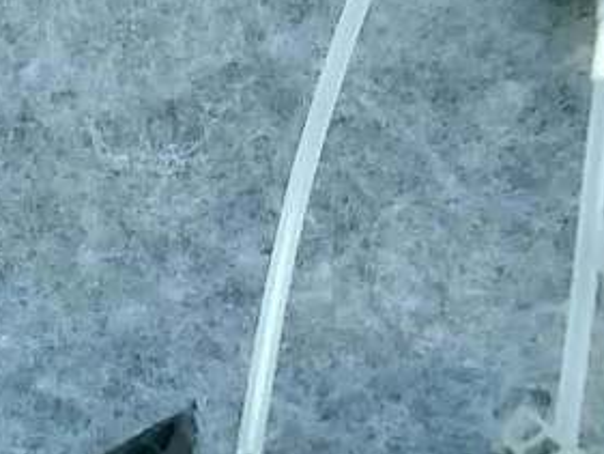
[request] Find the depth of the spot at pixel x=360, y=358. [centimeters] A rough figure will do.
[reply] 16
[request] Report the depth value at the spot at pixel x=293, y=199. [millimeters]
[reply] 167
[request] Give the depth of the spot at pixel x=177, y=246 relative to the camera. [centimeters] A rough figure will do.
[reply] 17
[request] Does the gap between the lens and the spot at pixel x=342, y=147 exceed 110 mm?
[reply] Yes
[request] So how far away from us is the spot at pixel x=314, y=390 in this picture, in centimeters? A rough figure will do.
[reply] 16
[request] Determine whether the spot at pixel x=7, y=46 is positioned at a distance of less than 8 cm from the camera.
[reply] No
